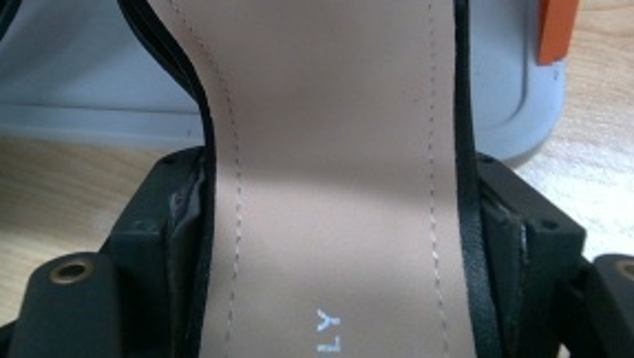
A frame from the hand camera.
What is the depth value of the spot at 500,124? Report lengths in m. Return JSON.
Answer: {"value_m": 0.136}
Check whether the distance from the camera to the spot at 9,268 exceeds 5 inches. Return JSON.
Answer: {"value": true}
